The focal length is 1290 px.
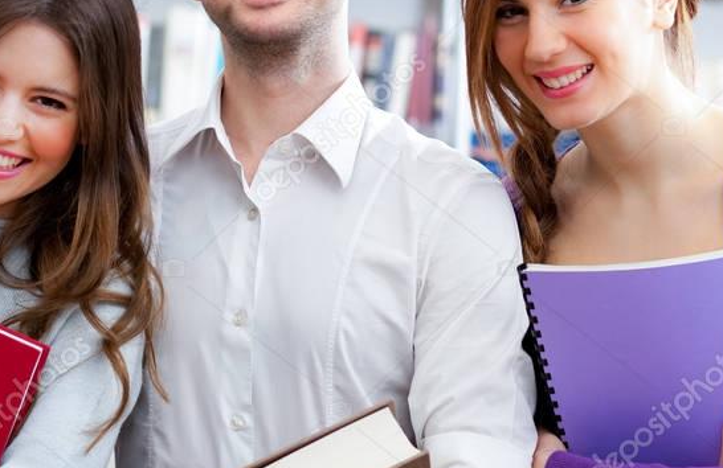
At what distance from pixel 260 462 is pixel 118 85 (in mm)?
526

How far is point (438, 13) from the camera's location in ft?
12.0

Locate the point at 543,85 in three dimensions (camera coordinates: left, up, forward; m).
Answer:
(-0.22, 0.19, 1.61)

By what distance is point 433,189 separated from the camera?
1.66 metres

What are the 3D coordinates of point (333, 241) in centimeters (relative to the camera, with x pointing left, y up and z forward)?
(4, -1, 166)

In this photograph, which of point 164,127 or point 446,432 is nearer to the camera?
point 446,432

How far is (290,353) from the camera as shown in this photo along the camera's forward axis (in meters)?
1.62

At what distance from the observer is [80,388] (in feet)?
4.61

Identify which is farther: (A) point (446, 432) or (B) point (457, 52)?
(B) point (457, 52)

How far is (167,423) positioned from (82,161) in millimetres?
347

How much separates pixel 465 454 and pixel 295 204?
418 mm

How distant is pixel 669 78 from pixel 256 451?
704 mm

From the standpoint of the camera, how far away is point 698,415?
152 cm

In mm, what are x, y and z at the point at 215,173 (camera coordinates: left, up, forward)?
(199, 82, 1737)

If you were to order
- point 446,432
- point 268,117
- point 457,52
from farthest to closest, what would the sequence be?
1. point 457,52
2. point 268,117
3. point 446,432

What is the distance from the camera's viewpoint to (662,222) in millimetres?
1602

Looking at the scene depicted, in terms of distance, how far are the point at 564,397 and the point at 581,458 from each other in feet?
0.27

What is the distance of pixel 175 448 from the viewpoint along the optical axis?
1.61 meters

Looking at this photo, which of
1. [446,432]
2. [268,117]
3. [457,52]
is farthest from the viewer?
[457,52]

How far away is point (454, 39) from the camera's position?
3465 millimetres

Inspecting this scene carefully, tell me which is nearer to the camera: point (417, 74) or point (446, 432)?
point (446, 432)

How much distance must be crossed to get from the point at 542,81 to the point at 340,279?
0.35m

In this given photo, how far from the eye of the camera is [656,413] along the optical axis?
1.53 meters
